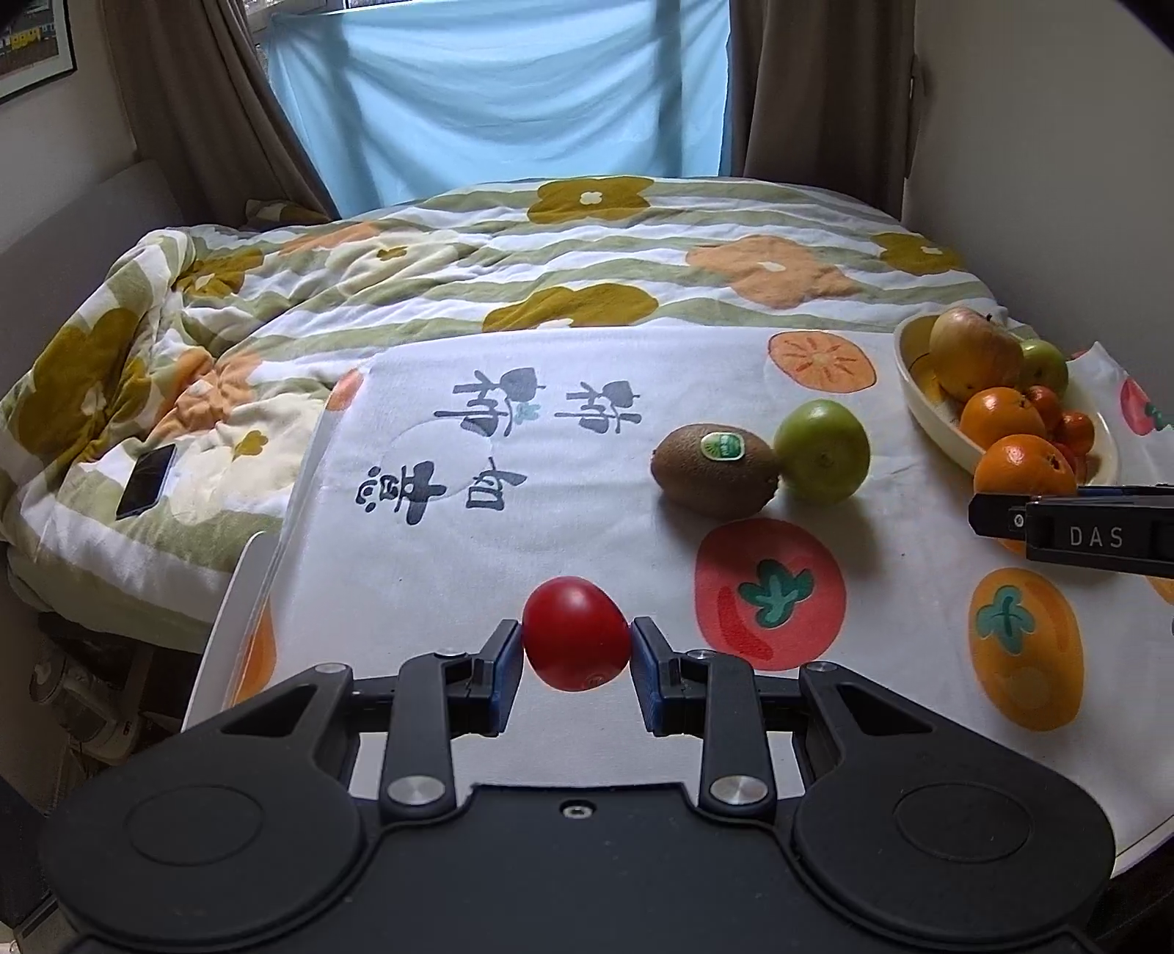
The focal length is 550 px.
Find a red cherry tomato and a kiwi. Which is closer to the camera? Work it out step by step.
Red cherry tomato: at (577, 641), depth ≈ 13.8 cm
Kiwi: at (719, 472), depth ≈ 25.5 cm
Comparison: 13.8 < 25.5
Closer to the camera: red cherry tomato
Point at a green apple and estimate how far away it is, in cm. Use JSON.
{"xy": [821, 442], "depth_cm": 25.1}
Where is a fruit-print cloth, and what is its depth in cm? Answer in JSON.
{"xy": [454, 548], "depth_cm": 27.7}
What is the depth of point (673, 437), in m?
0.275
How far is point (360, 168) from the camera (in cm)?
132.5
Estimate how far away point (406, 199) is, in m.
1.419
